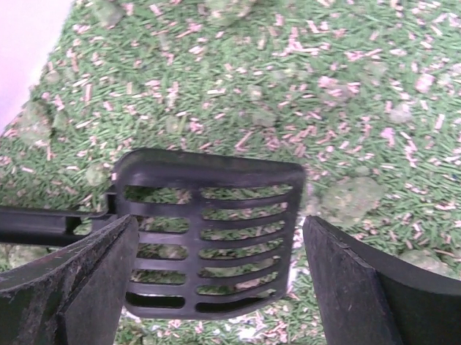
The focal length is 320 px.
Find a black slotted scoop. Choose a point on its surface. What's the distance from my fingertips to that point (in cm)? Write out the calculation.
Where the fingertips would meet: pixel (222, 221), depth ≈ 14.9 cm
Black slotted scoop: pixel (205, 295), depth ≈ 18.2 cm
Forward = object depth - fingertip depth = 18.2 - 14.9 = 3.3 cm
Right of the fingertips ≈ -1.0 cm
Down from the fingertips ≈ 4.8 cm
Distance = √(forward² + right² + down²) = √(3.3² + (-1.0)² + 4.8²) = 5.9 cm
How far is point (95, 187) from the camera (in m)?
0.197
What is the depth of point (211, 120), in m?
0.177
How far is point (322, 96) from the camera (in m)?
0.169
